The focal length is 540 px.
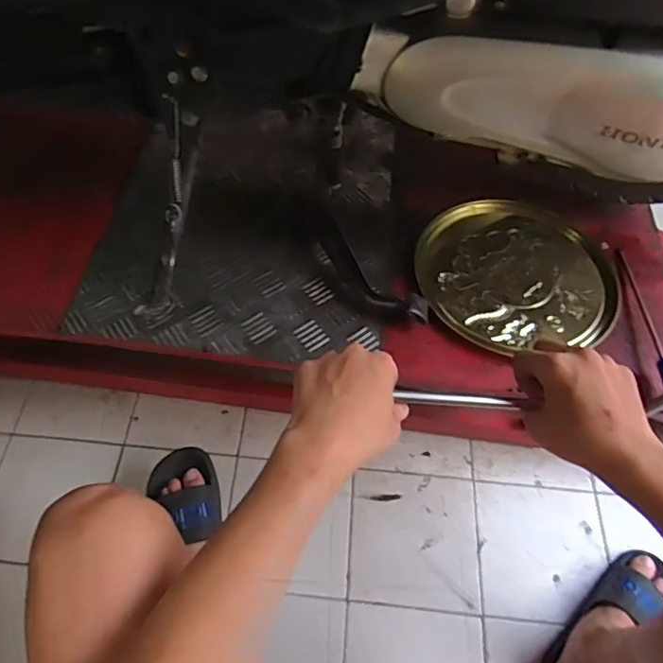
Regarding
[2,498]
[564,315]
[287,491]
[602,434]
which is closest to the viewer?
[287,491]

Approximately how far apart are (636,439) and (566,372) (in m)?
0.067

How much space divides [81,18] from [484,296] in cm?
55.5

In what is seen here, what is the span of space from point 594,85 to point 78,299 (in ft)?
2.047

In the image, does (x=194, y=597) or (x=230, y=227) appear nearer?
(x=194, y=597)

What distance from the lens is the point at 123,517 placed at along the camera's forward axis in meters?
0.354

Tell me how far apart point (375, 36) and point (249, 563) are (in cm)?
43.0

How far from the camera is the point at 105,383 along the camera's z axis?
971mm

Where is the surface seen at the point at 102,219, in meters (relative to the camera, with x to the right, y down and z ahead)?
(-0.329, -0.161, 0.754)

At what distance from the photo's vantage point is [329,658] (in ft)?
2.554

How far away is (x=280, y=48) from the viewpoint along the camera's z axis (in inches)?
18.52

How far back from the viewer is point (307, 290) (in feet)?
2.343

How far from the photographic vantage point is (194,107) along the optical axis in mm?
501

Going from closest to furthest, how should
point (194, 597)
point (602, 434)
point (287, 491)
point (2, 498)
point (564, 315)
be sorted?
1. point (194, 597)
2. point (287, 491)
3. point (602, 434)
4. point (564, 315)
5. point (2, 498)

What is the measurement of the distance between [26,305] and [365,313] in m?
0.435

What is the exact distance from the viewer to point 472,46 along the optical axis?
18.88 inches

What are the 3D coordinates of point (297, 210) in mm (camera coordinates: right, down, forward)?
(-51, -180, 794)

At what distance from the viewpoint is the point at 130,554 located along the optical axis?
34.5 cm

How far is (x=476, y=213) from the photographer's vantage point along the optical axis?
797 mm

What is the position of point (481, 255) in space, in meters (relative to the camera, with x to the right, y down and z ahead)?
(0.209, -0.106, 0.761)

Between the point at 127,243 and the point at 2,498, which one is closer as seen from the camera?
the point at 127,243

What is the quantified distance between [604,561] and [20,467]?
37.36 inches

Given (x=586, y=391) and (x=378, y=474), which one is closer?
(x=586, y=391)
